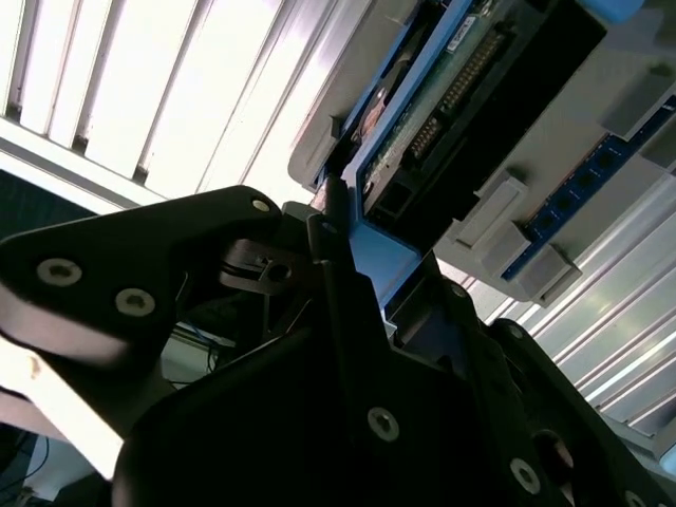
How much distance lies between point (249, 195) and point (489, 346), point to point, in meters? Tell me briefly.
About 0.072 m, straight-line.
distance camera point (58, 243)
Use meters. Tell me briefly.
Close to 0.074 m.
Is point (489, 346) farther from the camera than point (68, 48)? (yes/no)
No
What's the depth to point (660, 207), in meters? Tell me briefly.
About 0.277 m from the camera.
